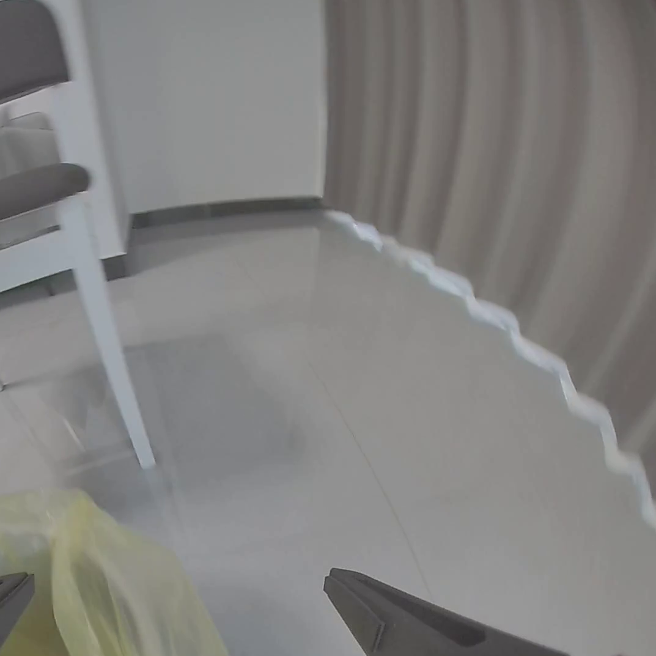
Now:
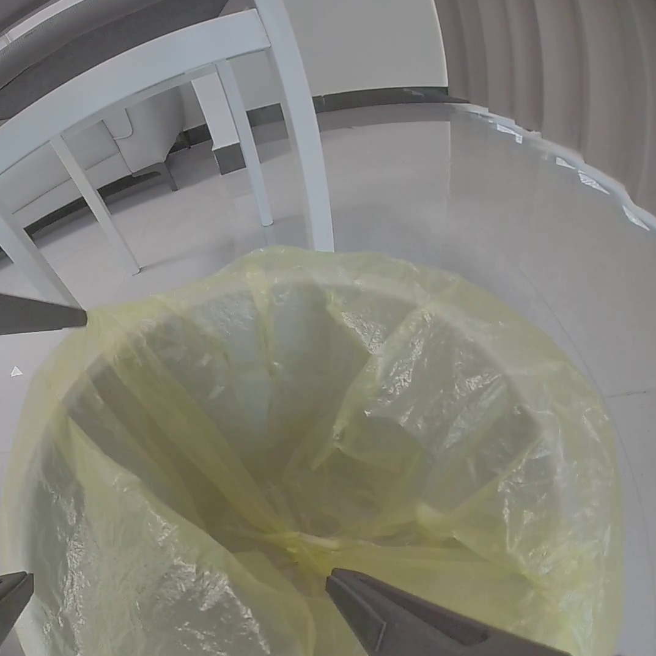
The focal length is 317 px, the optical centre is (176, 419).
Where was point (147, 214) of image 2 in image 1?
[21, 319]
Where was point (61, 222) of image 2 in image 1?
out of view
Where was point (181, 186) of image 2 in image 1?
[57, 292]
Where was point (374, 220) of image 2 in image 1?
[209, 352]
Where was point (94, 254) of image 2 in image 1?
out of view
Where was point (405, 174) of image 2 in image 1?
[251, 298]
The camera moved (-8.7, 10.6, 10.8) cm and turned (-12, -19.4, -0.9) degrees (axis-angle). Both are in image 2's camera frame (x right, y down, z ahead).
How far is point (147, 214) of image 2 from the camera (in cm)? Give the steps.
Same point in image 1: (21, 319)
Lens distortion: too large to triangulate
Depth ~ 96.0 cm
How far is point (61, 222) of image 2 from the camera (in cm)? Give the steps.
Same point in image 1: out of view, so can't triangulate
Depth ~ 140.9 cm
